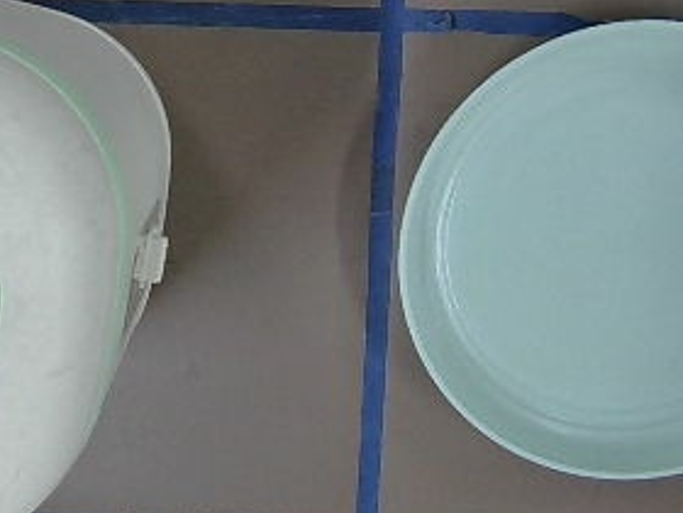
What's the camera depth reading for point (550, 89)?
about 18.4 inches

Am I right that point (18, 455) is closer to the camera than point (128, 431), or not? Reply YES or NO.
YES

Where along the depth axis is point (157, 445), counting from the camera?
about 21.0 inches

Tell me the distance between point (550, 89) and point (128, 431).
about 9.7 inches

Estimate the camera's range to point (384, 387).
about 20.6 inches

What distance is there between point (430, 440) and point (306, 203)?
about 5.0 inches

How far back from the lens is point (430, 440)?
about 20.9 inches

